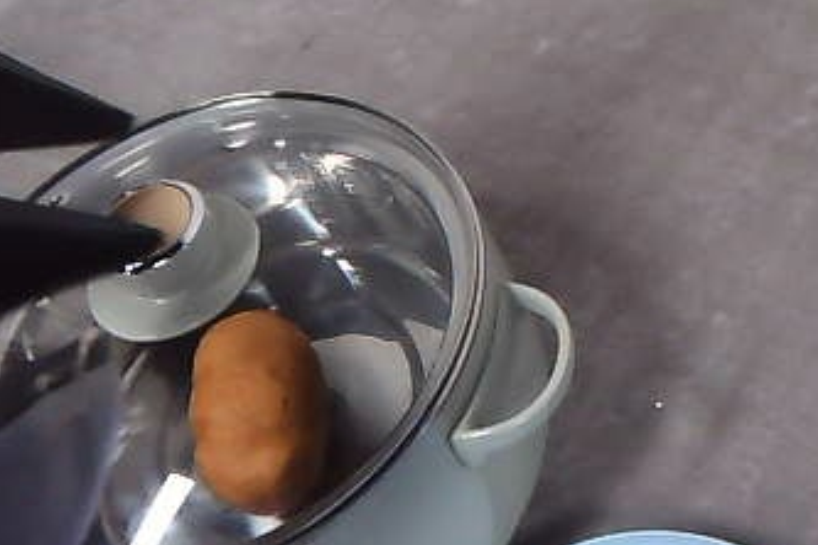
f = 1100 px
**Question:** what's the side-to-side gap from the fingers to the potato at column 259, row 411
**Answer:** Left: 10.5 centimeters

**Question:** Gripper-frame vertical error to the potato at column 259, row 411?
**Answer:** Down: 19.9 centimeters

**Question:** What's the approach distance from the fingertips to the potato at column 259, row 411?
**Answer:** 27.9 centimeters

